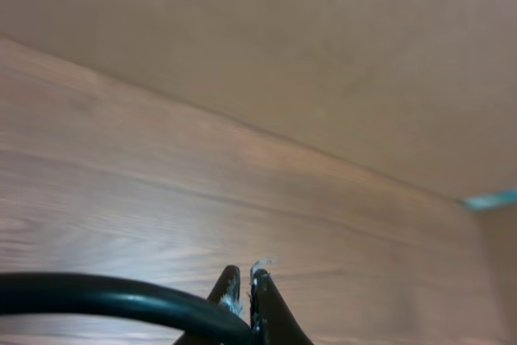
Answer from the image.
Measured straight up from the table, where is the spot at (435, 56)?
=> about 29.9 cm
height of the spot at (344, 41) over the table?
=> about 24.6 cm
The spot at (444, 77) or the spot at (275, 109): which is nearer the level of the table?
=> the spot at (275, 109)
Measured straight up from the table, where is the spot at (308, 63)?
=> about 18.7 cm
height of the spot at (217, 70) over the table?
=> about 10.1 cm
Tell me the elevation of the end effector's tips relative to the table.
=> about 37.1 cm
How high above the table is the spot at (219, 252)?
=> about 0.0 cm
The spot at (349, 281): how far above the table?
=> about 0.0 cm
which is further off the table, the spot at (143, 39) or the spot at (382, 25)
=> the spot at (382, 25)
